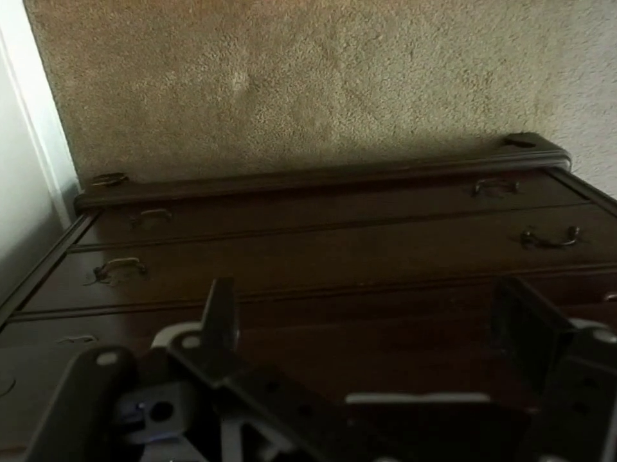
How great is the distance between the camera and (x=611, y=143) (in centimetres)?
97.5

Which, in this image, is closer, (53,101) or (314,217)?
(314,217)

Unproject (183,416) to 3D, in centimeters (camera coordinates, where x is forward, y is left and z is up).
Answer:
(11.3, 3.1, -4.5)

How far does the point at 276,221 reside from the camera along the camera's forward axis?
740 mm

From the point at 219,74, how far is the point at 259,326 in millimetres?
545

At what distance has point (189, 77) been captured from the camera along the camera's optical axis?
2.819 feet

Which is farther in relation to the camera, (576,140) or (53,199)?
(576,140)

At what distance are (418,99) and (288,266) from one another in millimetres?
481

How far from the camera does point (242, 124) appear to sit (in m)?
0.904

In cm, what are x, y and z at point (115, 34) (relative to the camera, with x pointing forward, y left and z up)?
(81.8, 34.3, 35.0)

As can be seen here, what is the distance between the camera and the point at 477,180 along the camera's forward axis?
2.741 ft

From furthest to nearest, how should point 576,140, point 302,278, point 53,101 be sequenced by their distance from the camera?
point 576,140
point 53,101
point 302,278

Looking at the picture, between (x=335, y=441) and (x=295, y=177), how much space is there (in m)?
0.801

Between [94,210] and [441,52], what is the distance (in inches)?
27.36

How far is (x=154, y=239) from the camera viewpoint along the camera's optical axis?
2.343 feet

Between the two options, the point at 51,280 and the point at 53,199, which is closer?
the point at 51,280

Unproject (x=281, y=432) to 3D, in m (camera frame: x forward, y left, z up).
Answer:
(0.080, 0.005, -0.035)

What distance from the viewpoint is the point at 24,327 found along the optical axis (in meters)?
0.523

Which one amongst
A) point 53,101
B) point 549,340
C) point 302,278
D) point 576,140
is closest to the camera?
point 549,340

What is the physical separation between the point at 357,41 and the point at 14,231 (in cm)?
67.3

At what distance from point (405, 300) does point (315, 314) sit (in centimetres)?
10.1

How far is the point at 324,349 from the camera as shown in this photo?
46.1 cm

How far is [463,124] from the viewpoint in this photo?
36.90 inches
